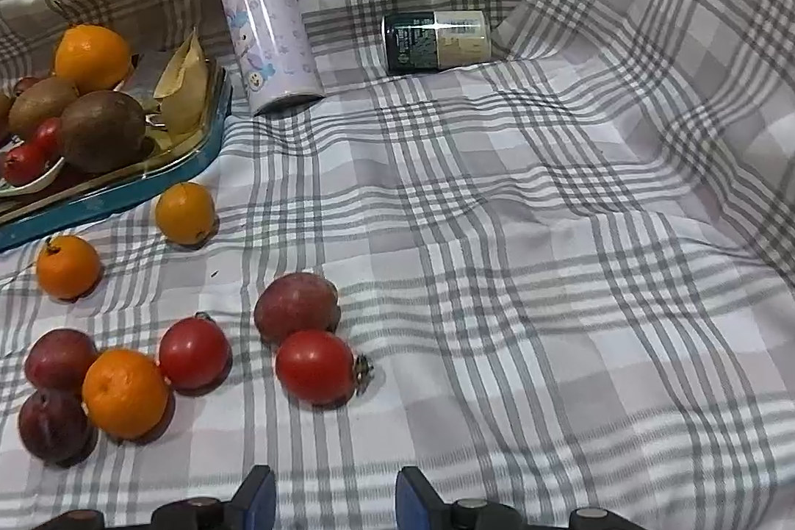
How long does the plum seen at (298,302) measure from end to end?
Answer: 4.1 cm.
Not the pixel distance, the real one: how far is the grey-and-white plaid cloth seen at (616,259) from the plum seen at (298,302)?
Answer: 17.3 cm.
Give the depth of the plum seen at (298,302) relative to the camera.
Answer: 25.1 cm.
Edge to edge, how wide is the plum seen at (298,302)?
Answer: 2.7 cm.
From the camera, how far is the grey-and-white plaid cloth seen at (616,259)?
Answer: 26.8 cm.
